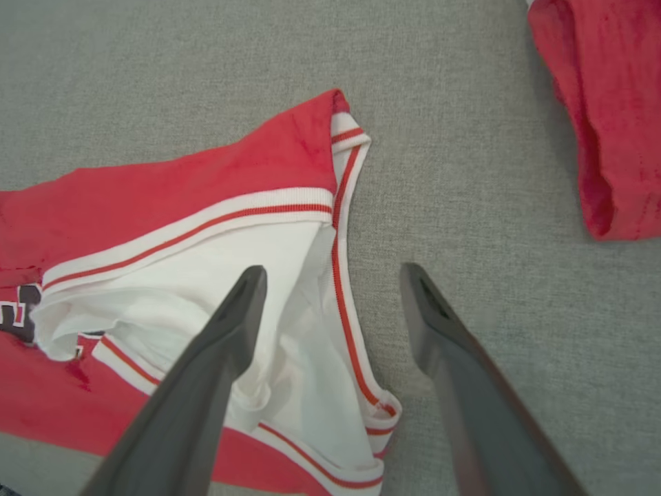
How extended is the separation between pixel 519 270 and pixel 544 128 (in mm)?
67

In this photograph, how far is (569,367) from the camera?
0.139 m

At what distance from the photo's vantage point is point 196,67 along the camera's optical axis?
0.207 metres

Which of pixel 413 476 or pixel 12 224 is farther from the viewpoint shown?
pixel 12 224

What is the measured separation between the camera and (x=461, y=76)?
16.7 cm

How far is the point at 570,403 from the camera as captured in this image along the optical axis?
0.451ft

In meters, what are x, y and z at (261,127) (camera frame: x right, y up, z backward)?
(-0.036, 0.063, -0.174)

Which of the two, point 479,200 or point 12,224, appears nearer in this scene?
point 479,200

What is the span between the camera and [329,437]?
0.146 m

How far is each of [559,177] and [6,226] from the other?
0.329 meters

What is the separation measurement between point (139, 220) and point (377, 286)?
5.50 inches

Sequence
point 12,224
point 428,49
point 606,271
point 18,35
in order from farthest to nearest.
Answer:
1. point 18,35
2. point 12,224
3. point 428,49
4. point 606,271

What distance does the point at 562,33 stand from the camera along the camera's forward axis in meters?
0.134

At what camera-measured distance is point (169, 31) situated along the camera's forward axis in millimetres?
221

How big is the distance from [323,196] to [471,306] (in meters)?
0.082

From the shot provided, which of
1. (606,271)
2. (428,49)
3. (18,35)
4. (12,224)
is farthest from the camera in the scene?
(18,35)

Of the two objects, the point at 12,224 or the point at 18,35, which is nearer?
the point at 12,224

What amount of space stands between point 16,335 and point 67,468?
92 millimetres

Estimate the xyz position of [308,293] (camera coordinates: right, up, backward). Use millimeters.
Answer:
(-11, -21, -157)

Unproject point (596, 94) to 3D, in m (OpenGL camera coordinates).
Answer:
(0.095, 0.055, -0.120)

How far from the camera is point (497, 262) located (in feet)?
0.494

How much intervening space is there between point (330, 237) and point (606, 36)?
12.9cm

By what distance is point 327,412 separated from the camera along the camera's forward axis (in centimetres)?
14.6
